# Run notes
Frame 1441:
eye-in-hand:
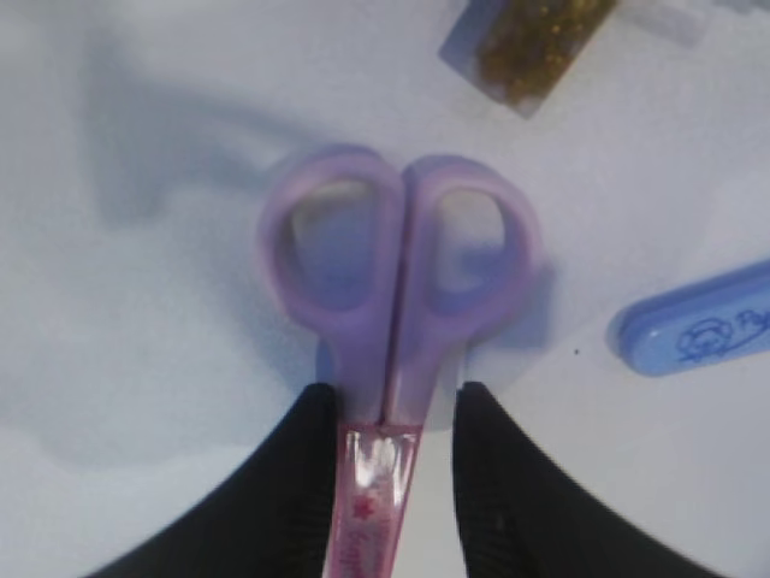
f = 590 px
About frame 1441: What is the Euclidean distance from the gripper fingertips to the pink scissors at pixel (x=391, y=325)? approximately 2.4 cm
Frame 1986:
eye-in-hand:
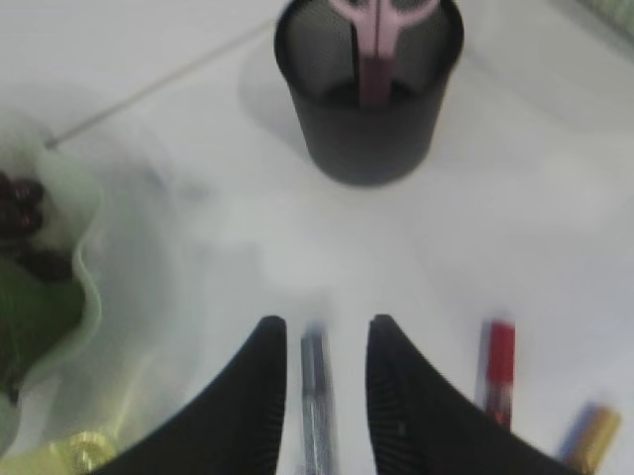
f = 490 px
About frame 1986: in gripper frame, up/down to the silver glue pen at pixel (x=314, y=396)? 10.7 cm down
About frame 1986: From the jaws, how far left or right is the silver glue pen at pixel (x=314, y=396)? 0.5 cm to the left
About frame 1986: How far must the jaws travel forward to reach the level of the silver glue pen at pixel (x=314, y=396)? approximately 11.3 cm
